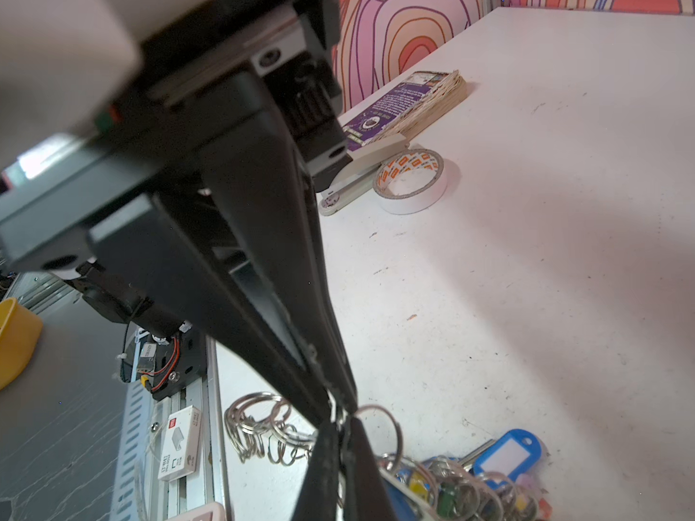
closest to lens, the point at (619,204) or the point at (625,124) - The point at (619,204).
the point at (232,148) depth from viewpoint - 70 mm.
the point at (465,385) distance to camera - 258 mm.
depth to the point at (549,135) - 382 mm.
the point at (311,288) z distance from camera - 84 mm.
